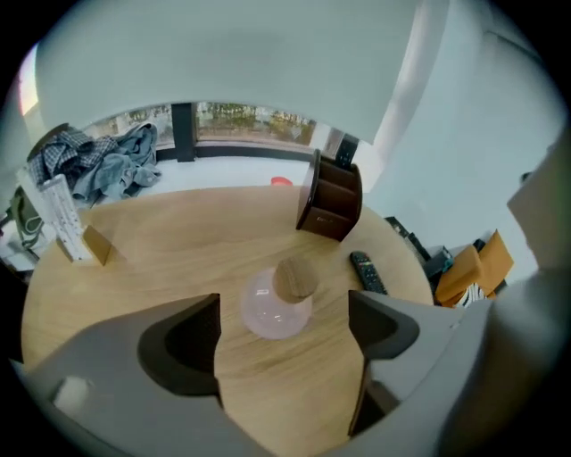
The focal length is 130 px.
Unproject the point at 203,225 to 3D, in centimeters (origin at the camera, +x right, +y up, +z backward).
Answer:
(-14.7, 0.3, -22.0)

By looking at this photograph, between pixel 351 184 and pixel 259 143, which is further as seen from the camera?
pixel 259 143

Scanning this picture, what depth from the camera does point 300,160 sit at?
73.5 centimetres

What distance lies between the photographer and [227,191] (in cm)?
29.2

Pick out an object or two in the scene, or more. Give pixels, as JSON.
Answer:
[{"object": "cork stopper", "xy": [295, 277]}, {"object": "jar", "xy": [279, 307]}]

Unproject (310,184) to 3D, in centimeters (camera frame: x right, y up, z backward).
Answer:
(4.5, 7.9, -24.0)

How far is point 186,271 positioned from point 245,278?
0.089m

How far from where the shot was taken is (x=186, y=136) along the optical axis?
39.8cm

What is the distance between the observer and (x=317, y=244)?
0.853 feet

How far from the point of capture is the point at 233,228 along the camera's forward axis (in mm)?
235

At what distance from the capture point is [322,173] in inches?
10.53

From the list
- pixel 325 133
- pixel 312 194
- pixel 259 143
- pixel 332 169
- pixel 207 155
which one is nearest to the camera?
pixel 312 194

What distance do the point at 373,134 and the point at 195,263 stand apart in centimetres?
91.4

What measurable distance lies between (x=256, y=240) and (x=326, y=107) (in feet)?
1.977

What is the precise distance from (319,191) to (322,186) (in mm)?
12

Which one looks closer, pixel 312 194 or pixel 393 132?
pixel 312 194

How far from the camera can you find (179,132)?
375 millimetres

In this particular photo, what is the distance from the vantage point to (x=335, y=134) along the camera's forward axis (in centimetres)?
83.8
